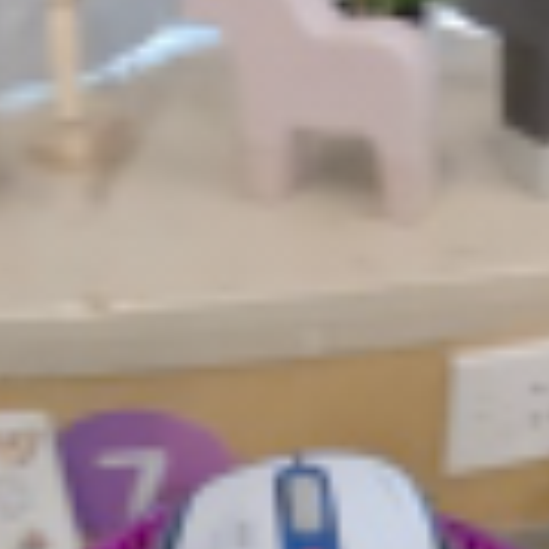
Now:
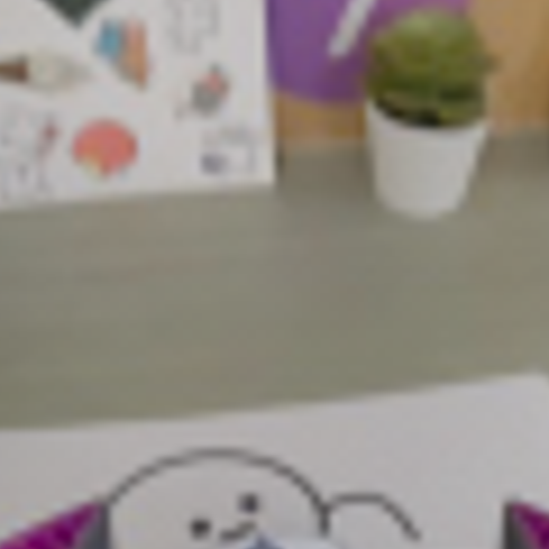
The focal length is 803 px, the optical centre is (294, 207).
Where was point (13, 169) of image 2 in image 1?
out of view
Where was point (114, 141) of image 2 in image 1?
out of view
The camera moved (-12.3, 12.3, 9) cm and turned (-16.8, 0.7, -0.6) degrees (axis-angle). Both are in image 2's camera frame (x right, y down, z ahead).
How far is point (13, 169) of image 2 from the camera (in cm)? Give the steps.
Same point in image 1: out of view, so can't triangulate
Estimated depth ≈ 39.7 cm
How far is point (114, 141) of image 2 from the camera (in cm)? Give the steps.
Same point in image 1: out of view, so can't triangulate
Estimated depth ≈ 39.4 cm
